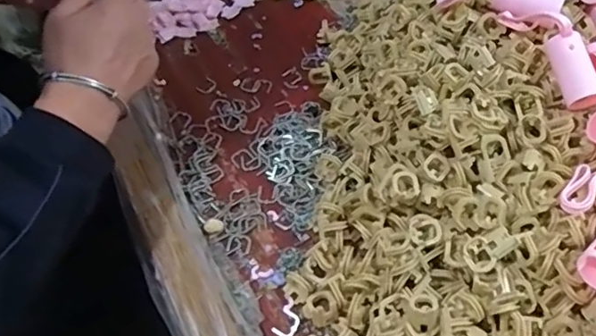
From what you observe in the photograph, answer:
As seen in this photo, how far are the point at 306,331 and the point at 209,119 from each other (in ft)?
0.773

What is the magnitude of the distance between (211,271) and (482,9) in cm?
34.7

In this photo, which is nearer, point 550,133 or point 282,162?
point 550,133

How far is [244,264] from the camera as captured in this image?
470 millimetres

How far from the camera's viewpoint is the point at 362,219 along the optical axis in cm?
46.2

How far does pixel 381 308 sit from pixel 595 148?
0.728 feet

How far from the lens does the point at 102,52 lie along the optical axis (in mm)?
442

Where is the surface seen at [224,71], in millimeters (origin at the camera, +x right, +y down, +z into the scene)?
(-77, -105, 588)

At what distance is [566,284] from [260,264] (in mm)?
242

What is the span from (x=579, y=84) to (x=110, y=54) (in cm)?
38.9

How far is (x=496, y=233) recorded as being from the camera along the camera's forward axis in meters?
0.404

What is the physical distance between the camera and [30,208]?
0.388 meters

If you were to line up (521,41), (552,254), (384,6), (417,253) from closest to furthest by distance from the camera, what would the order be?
(552,254)
(417,253)
(521,41)
(384,6)

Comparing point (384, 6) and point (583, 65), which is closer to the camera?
point (583, 65)

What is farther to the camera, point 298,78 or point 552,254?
point 298,78

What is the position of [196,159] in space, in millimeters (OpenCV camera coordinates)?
(-94, -9, 534)

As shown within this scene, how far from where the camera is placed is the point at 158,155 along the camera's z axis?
0.529m

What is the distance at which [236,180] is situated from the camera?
517mm

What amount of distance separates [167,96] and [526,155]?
1.193 feet

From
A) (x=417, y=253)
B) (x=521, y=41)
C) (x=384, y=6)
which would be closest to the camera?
(x=417, y=253)

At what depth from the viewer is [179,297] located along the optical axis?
444 mm

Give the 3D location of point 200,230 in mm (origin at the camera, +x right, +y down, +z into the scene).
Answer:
(-81, 51, 482)

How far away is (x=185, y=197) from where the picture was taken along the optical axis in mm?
505
